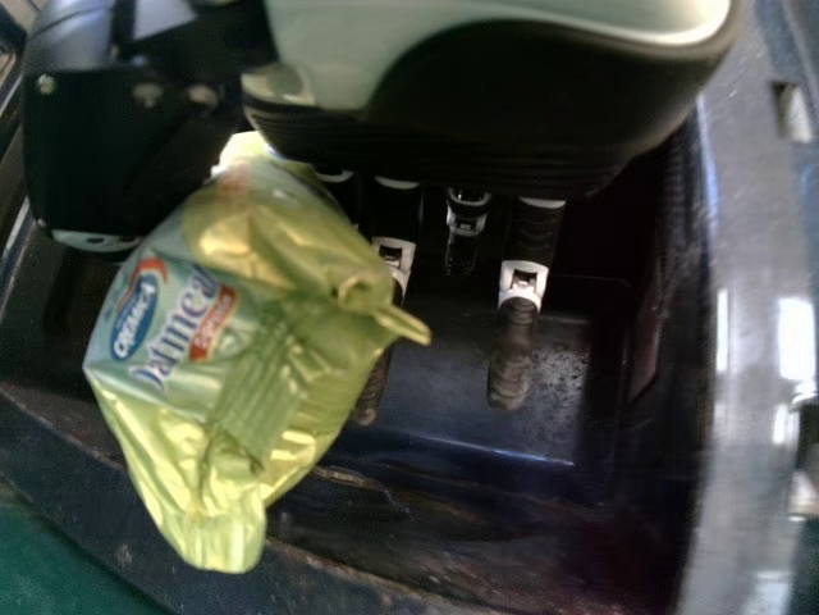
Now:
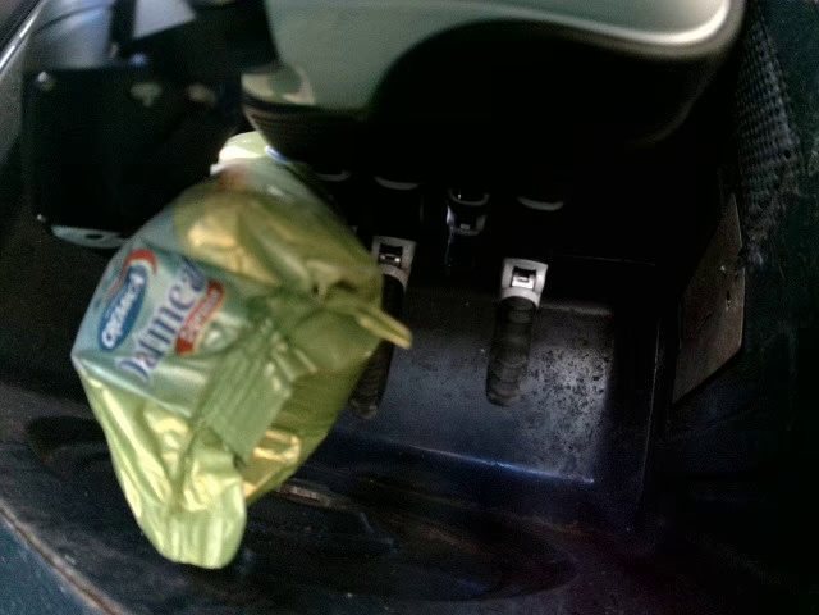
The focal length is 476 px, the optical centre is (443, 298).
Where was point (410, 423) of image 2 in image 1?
[418, 416]
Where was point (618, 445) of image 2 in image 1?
[593, 433]
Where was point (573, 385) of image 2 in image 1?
[556, 383]
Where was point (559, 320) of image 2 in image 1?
[544, 328]
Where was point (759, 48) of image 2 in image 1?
[678, 157]
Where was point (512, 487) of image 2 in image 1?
[505, 469]
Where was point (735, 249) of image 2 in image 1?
[661, 297]
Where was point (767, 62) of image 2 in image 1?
[680, 172]
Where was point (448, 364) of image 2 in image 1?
[450, 366]
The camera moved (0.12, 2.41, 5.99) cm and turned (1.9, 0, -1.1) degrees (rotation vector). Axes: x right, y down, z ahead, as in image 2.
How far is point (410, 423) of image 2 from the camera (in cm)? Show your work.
In image 1: (418, 416)
Lens distortion: small
With the camera's turn undone = (418, 416) rotated by (-1.9, 0, 1.1) degrees = (415, 432)
Shift in y = 432 - 423 = 9 px, too small to triangulate
Depth by eye: about 33.8 cm
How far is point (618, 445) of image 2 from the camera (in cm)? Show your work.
In image 1: (593, 433)
Lens distortion: too large to triangulate
Depth by eye: about 29.0 cm
